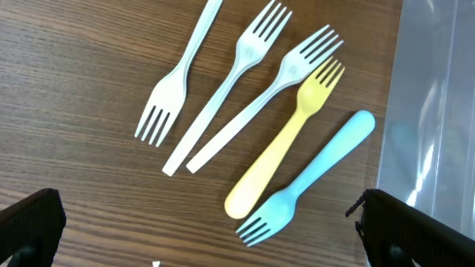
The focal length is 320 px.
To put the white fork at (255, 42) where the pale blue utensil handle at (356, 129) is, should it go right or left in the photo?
right
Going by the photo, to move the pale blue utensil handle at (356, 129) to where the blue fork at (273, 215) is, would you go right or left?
left
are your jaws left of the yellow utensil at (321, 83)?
yep
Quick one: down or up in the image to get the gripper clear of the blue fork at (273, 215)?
up
